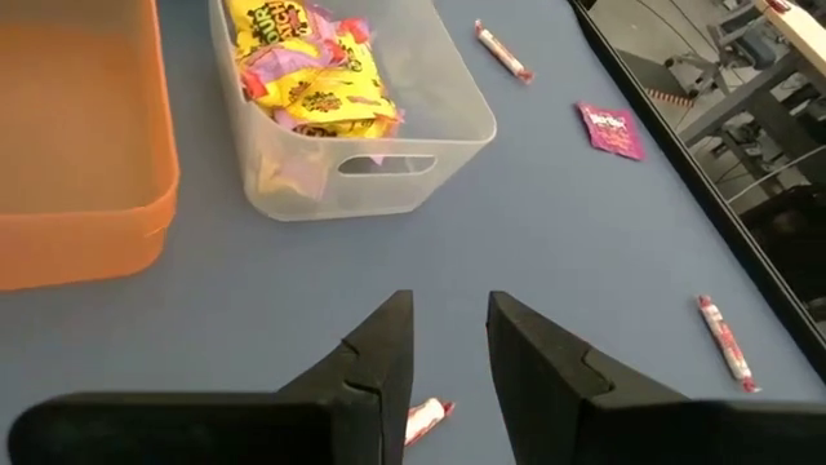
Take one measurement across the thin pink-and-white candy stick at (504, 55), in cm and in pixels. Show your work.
True span ≈ 8.5 cm
Opposite edges: (475, 26), (529, 80)
Span in the image = sqrt((529 - 475)^2 + (80 - 26)^2) = 76 px
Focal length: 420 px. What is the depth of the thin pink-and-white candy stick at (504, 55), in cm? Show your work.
Distance from the camera = focal length * true span / span in the image = 420 * 8.5 / 76 = 47.0 cm
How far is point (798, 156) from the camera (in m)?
2.092
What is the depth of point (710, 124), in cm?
209.8
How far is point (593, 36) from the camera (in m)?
0.602
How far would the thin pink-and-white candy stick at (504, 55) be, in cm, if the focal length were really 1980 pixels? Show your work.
Distance from the camera = focal length * true span / span in the image = 1980 * 8.5 / 76 = 221.4 cm
